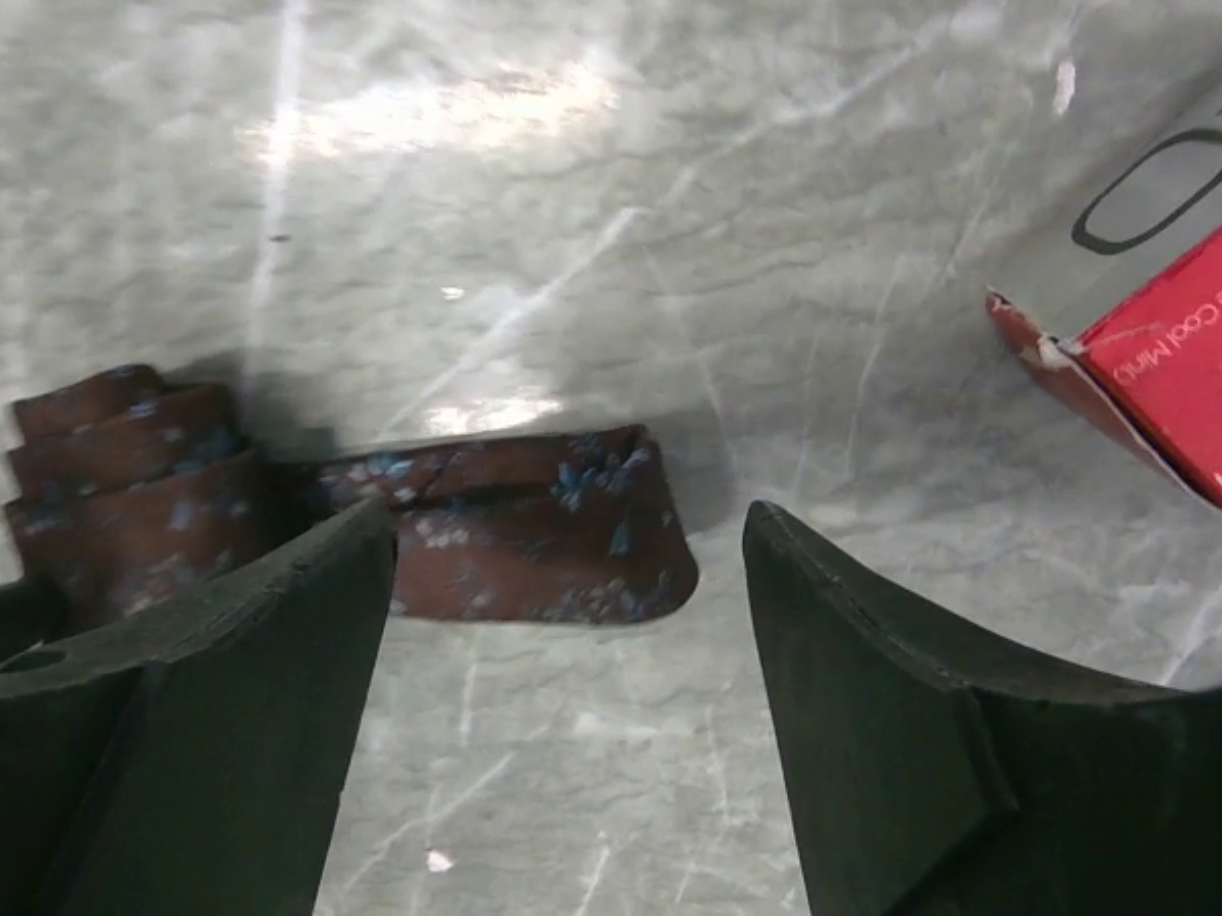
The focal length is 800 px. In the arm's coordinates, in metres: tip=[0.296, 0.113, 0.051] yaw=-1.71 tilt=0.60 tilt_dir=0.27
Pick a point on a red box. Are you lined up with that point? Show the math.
Red box: pixel (1112, 304)
Going straight down, the gripper lands at: (614, 452)
Gap right in the image ≈ 0.082 m
Gap up in the image ≈ 0.045 m
Image right, in the arm's axes = (cos(yaw), sin(yaw)) = (cos(-1.71), sin(-1.71)) = (-0.139, -0.990)
Image up, in the arm's axes = (-sin(yaw), cos(yaw)) = (0.990, -0.139)
Move = gap right × image right + gap up × image up = 0.082 × (-0.139, -0.990) + 0.045 × (0.990, -0.139) = (0.033, -0.087) m
Goal = tip + move = (0.296, 0.113) + (0.033, -0.087) = (0.329, 0.026) m
Distance to move = √(0.033² + (-0.087)²) = 0.093 m
Lined up (within 0.02 m)? 0.093 ≥ 0.02, so no
